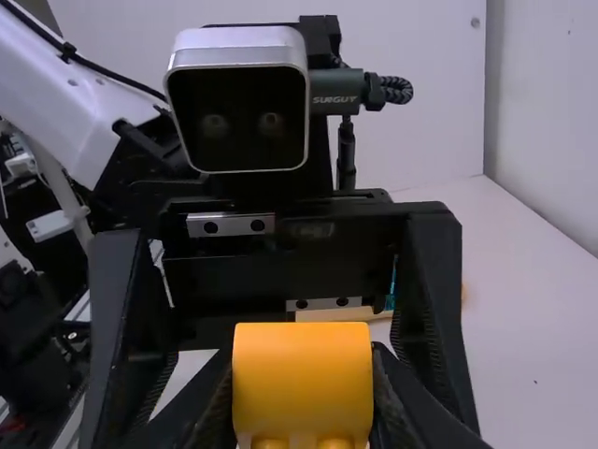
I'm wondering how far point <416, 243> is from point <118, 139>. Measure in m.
Around 0.177 meters.
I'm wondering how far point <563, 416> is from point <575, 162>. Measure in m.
Around 0.392 meters.
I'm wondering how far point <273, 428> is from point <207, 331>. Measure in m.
Around 0.092 meters.
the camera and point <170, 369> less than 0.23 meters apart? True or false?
True.
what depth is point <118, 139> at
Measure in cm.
Around 21.1 centimeters.
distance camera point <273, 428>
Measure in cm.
Around 8.0 centimeters.
